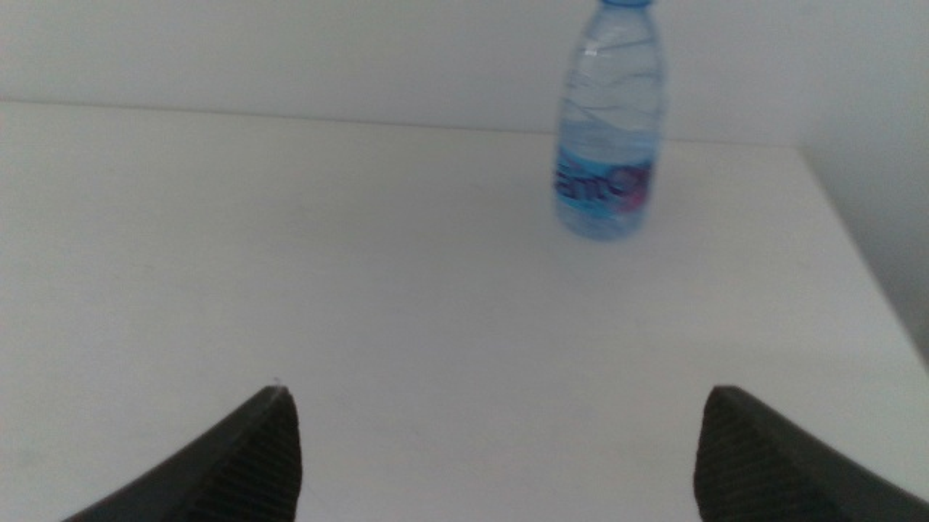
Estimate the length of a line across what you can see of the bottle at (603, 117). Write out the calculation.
Actual size ~ 6.0 cm
Endpoints: (561, 113), (659, 123)
Size in the image = sqrt((659 - 561)**2 + (123 - 113)**2) = 99 px
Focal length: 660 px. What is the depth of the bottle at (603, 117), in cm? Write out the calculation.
Depth = focal length * actual size / size in the image = 660 * 6.0 / 99 = 40.0 cm
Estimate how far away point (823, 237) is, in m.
0.458
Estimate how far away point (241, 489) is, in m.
0.092
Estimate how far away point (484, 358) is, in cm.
36.1
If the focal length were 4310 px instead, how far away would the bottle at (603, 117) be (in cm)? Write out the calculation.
Depth = focal length * actual size / size in the image = 4310 * 6.0 / 99 = 261.2 cm
